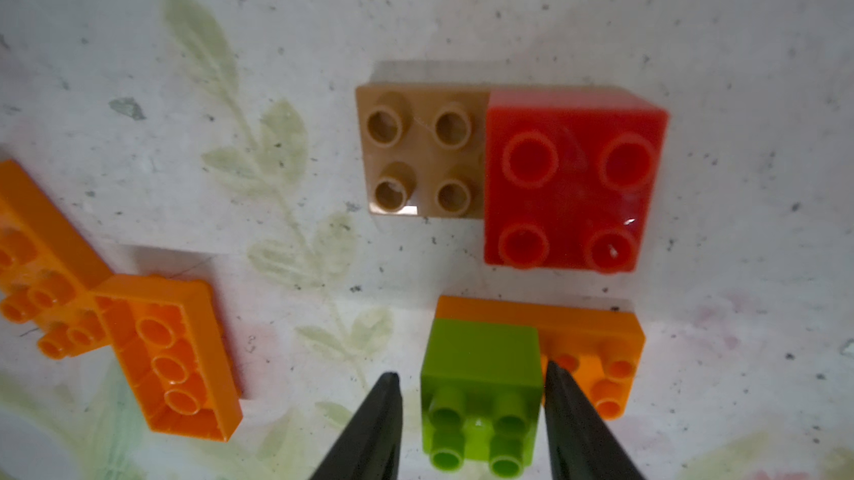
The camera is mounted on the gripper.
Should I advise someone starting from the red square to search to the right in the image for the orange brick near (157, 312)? no
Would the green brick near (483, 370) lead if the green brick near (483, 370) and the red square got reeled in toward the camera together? no
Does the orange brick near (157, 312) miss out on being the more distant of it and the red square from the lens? no
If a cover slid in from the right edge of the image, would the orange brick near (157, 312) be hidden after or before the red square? after
